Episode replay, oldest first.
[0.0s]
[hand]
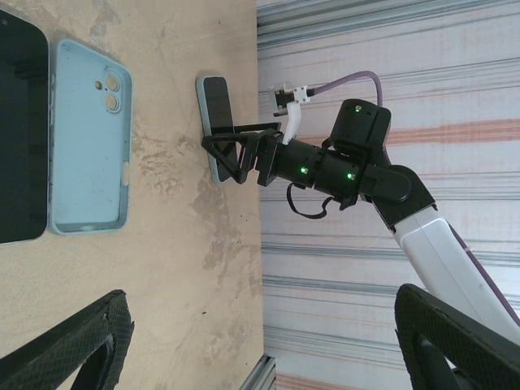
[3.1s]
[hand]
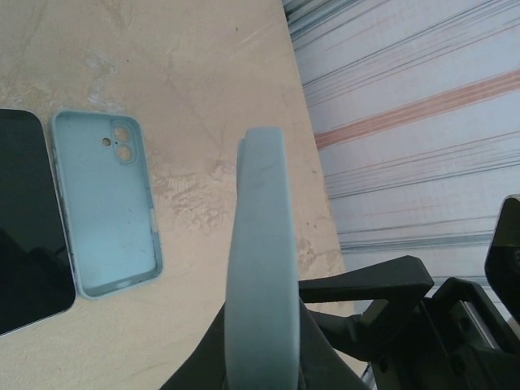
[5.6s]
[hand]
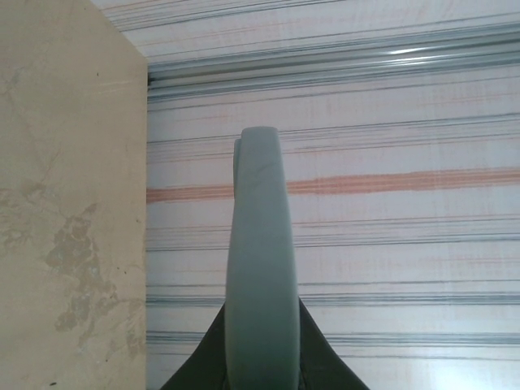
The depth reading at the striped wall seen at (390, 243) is 61.3 centimeters.
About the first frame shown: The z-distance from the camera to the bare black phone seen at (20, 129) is 20.7 centimeters.
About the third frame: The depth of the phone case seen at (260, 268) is 6.6 centimeters.
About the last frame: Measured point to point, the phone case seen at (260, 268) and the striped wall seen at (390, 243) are 61.1 centimeters apart.
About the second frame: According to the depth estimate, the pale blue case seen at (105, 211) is 26.3 centimeters from the camera.
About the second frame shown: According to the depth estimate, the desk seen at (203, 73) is 38.3 centimeters from the camera.
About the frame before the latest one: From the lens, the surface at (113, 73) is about 29.2 centimeters away.
